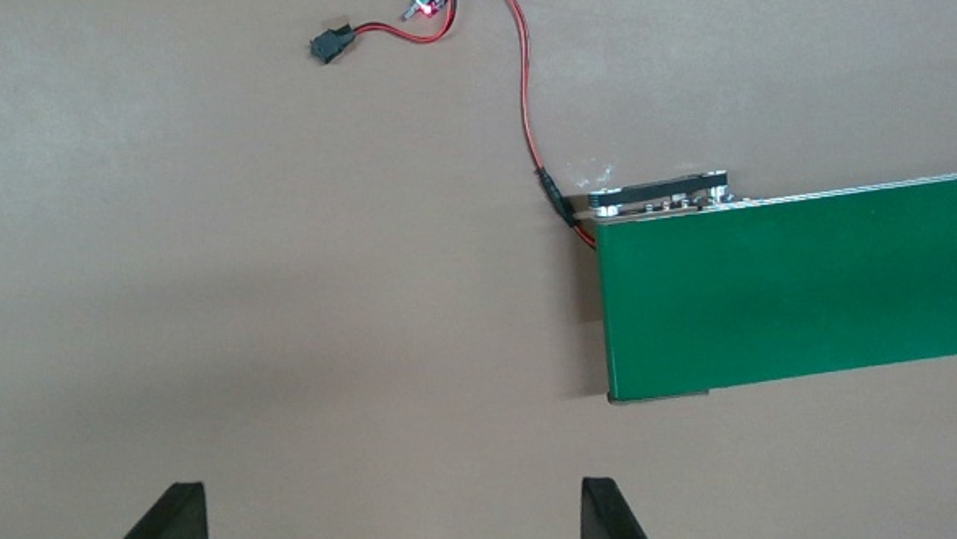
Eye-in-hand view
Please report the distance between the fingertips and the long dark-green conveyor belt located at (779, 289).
Approximately 17.7 inches.

